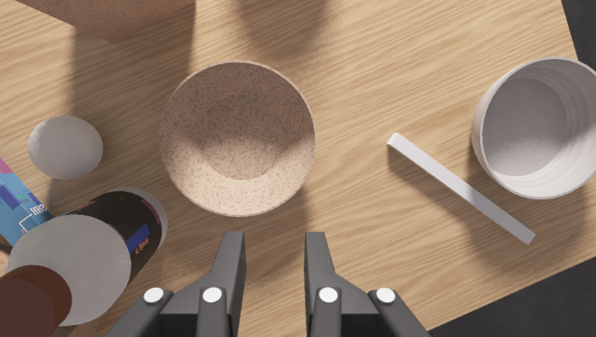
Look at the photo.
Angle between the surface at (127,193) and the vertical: 0°
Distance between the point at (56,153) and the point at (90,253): 3.1 inches
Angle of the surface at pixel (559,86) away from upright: 26°
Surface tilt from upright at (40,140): 67°
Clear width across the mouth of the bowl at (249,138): 3.7 inches
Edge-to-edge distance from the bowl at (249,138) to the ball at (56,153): 1.5 inches
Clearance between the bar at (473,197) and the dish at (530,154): 0.5 inches
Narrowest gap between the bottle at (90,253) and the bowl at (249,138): 1.0 inches
